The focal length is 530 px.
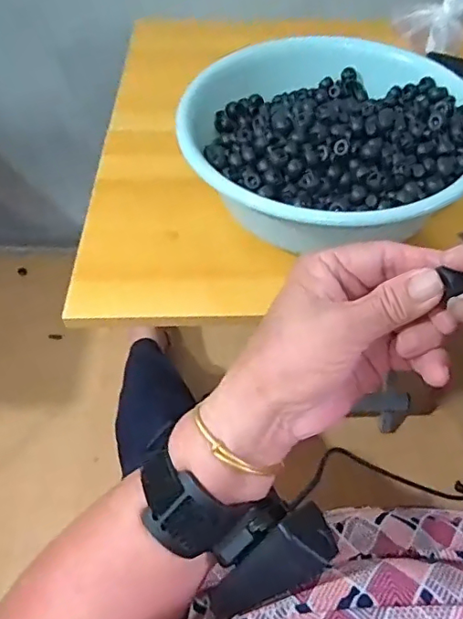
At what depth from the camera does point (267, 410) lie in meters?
0.234

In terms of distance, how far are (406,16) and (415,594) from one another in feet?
2.452

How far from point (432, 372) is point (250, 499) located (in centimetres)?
10.6

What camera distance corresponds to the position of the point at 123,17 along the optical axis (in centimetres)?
86.0

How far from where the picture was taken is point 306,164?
0.465 m

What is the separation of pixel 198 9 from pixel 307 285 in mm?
760

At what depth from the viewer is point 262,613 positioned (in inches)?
9.95

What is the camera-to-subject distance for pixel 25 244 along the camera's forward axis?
1.217 metres

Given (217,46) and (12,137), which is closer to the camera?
(217,46)

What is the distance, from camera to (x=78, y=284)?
0.518 meters

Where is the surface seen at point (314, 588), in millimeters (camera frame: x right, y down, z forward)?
(43, 143, 259)

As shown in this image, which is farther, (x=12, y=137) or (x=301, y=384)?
(x=12, y=137)

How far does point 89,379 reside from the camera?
1035mm

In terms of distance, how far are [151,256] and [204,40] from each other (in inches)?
11.44

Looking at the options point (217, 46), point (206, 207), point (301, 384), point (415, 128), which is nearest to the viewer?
point (301, 384)

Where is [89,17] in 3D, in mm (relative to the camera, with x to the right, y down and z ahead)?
(-206, -432, 853)

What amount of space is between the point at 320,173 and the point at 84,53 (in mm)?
582

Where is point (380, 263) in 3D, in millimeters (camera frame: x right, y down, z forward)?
(69, -20, 240)

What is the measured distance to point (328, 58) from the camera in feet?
1.925

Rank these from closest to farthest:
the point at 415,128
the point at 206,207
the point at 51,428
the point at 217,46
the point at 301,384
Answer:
the point at 301,384 < the point at 415,128 < the point at 206,207 < the point at 217,46 < the point at 51,428

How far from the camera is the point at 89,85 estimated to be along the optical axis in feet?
3.019

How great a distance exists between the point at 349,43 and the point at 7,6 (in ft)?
1.721
